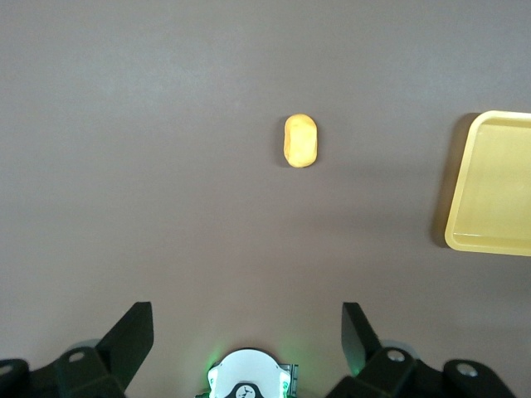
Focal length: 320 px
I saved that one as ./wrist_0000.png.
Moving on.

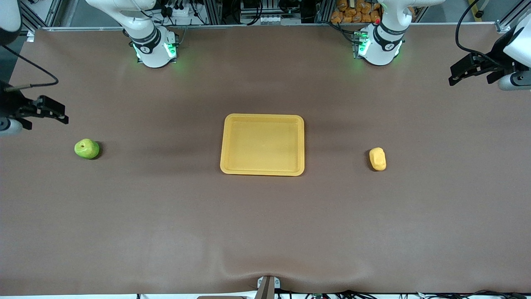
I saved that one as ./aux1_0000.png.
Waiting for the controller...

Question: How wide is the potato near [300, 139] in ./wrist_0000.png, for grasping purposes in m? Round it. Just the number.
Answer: 0.06

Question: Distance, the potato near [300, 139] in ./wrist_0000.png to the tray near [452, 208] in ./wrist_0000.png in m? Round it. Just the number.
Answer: 0.32

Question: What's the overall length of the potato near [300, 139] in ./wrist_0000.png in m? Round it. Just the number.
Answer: 0.09

